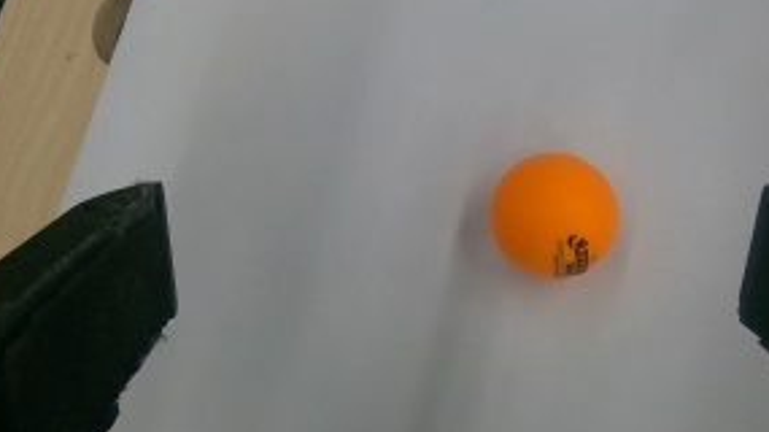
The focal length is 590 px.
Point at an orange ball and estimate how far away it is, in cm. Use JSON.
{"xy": [554, 198], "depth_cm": 17.4}
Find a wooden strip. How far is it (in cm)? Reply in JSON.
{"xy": [20, 128], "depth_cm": 29.1}
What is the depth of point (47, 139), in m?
0.286
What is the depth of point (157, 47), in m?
0.260
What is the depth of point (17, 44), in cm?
30.5
